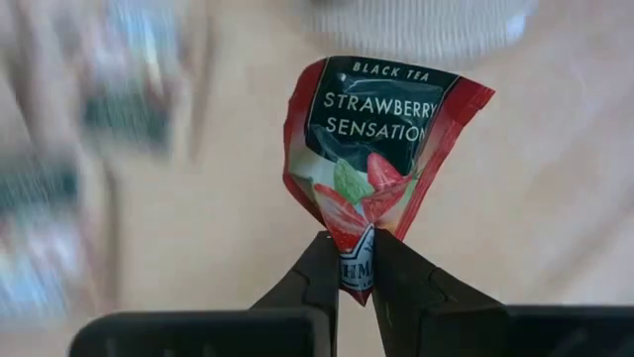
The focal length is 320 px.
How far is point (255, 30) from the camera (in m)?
0.173
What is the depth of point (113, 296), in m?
0.142
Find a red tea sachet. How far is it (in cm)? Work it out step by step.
Pixel: (381, 112)
Edge pixels: (288, 112), (423, 195)
Apparent size = √((423 - 288)² + (195 - 112)²) = 158 px
Physical size ≈ 4.8 cm
Distance = focal length · physical size / apparent size = 320 · 4.8 / 158 = 9.7 cm
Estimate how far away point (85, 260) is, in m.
0.137
